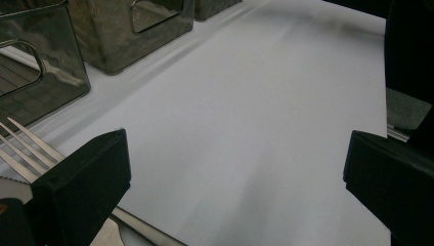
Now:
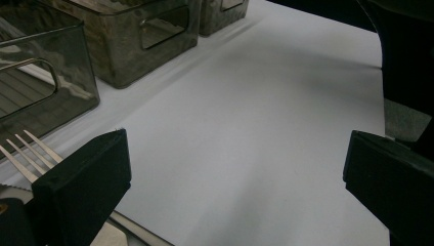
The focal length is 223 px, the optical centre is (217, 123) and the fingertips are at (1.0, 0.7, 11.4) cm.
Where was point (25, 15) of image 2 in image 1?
out of view
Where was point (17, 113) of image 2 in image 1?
[1, 99]
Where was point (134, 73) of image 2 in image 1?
[126, 58]
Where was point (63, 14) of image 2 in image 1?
out of view
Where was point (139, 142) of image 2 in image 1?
[136, 133]
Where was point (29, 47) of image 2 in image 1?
[8, 28]
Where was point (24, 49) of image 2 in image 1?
[2, 30]
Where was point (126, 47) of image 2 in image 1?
[116, 31]
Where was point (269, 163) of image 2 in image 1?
[271, 152]
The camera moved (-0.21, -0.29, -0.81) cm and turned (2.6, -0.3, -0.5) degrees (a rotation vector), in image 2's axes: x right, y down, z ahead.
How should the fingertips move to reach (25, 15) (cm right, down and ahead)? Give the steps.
Match in image 1: out of view, so can't triangulate
Depth by eye ≈ 22.1 cm
Right of the camera ≈ -19.2 cm
Down from the camera ≈ -10.7 cm
Offset = (right, down, depth) - fingertips = (-19.2, -10.7, 22.1) - (1.0, 0.7, 11.4) = (-20.2, -11.4, 10.7) cm
If I closed now, would that point be between the fingertips? no
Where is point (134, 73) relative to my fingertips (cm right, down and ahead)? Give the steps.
Match in image 1: (126, 58)
Lens distortion: small
Corrected for the turn = (126, 58) rotated by (-2.6, 0.3, 0.5) degrees = (129, 68)
Disparity in x = 129 - 134 = -5 px, too small to triangulate
Depth by eye ≈ 23.8 cm
Right of the camera = (x - centre x) * depth / focal length = (134 - 217) * 23.8 / 223 = -8.9 cm
Down from the camera = (y - centre y) * depth / focal length = (73 - 123) * 23.8 / 223 = -5.3 cm
Offset = (right, down, depth) - fingertips = (-8.9, -5.3, 23.8) - (1.0, 0.7, 11.4) = (-9.9, -6.0, 12.4) cm
If I closed now, would that point be between the fingertips? no
